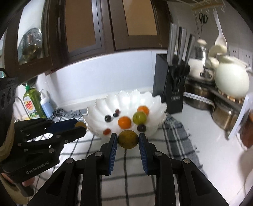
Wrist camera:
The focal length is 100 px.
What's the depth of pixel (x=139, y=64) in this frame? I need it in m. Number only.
0.442

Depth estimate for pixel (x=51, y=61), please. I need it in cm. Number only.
34.3

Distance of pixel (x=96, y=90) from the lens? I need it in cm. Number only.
48.3

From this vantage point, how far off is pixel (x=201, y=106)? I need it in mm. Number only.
355

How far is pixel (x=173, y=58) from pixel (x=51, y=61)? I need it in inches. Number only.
21.5

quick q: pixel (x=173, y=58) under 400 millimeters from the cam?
yep

